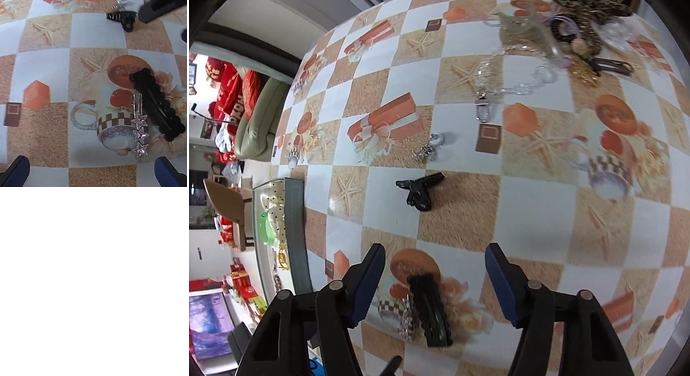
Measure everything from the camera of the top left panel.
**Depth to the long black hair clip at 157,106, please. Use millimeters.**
144mm.

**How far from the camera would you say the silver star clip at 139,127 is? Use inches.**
5.4in.

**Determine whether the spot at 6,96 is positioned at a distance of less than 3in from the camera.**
No.

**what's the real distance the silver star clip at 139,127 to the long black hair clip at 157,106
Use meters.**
0.029m.

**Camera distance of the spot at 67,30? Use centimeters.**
17.6cm.

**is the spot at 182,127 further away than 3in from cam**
Yes.

